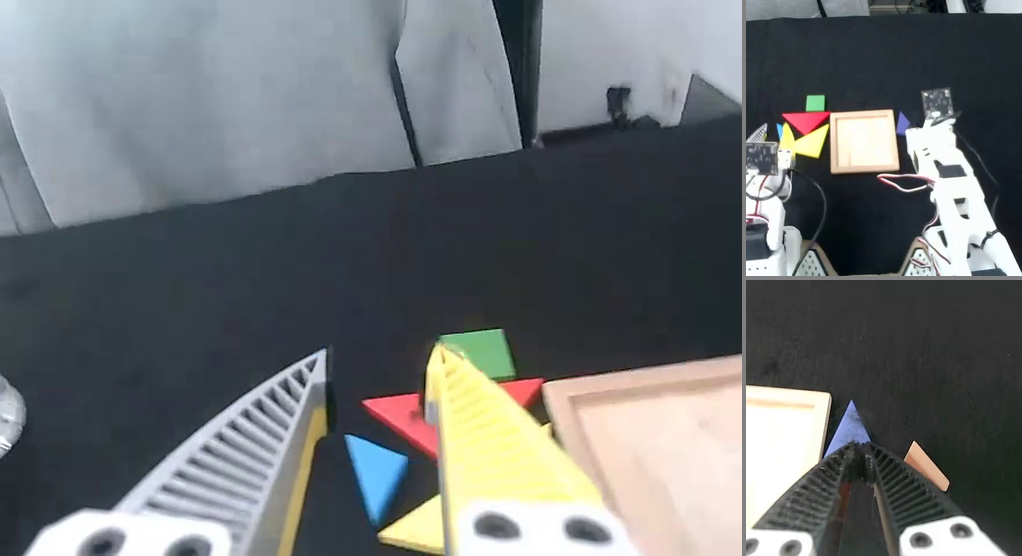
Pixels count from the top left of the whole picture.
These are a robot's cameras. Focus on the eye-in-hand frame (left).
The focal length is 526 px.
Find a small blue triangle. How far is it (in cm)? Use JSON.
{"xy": [372, 468], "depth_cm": 25.6}
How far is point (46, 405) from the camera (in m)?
0.336
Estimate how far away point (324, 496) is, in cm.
25.5
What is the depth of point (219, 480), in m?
0.083
